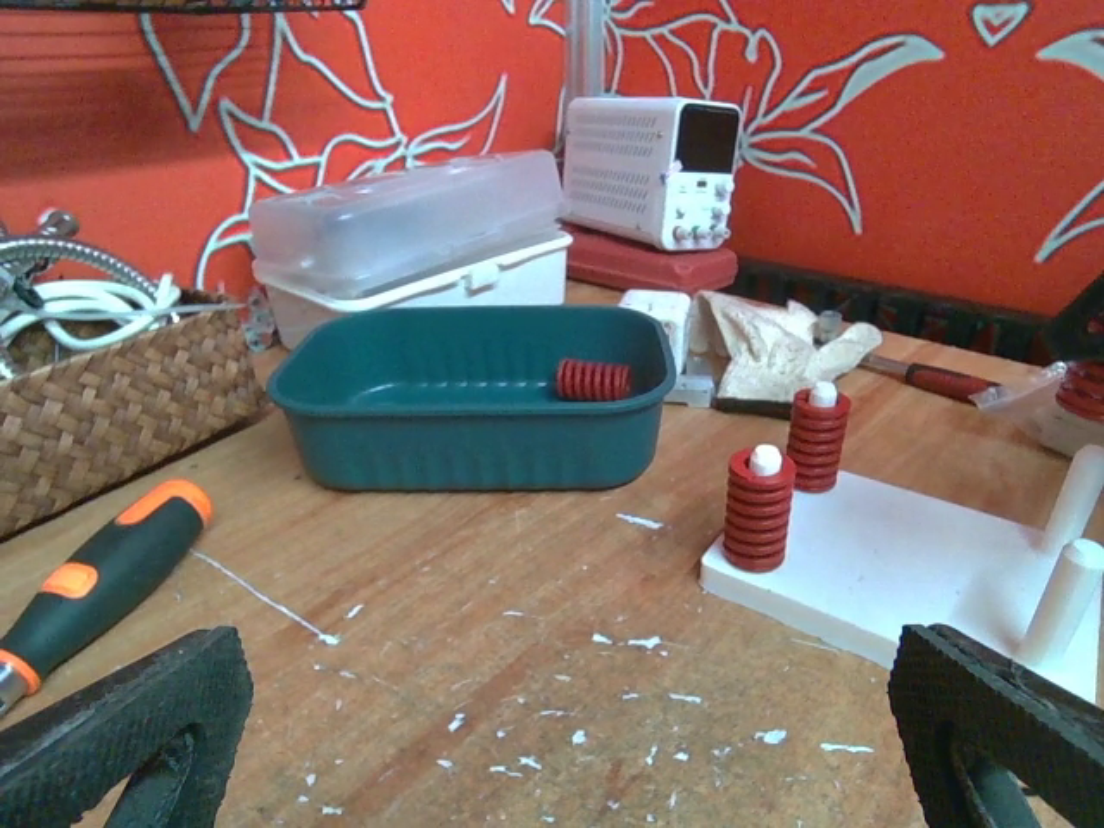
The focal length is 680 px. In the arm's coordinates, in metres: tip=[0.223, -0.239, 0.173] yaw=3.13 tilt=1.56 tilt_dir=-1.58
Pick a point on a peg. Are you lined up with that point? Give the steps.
Peg: pixel (1060, 604)
Spot straight below the gripper: below the picture
Error right in the picture ≈ 0.182 m
Error up in the picture ≈ 0.125 m
Picture right, in the arm's axes = (cos(yaw), sin(yaw)) = (cos(3.13), sin(3.13)) = (-1.000, 0.012)
Picture up, in the arm's axes = (-sin(yaw), cos(yaw)) = (-0.012, -1.000)
Move = error right × picture right + error up × picture up = 0.182 × (-1.000, 0.012) + 0.125 × (-0.012, -1.000) = (-0.183, -0.123) m
Goal = tip + move = (0.223, -0.239) + (-0.183, -0.123) = (0.040, -0.362) m
Distance to move = √((-0.183)² + (-0.123)²) = 0.220 m
Lined up (within 0.02 m)? 0.220 ≥ 0.02, so no
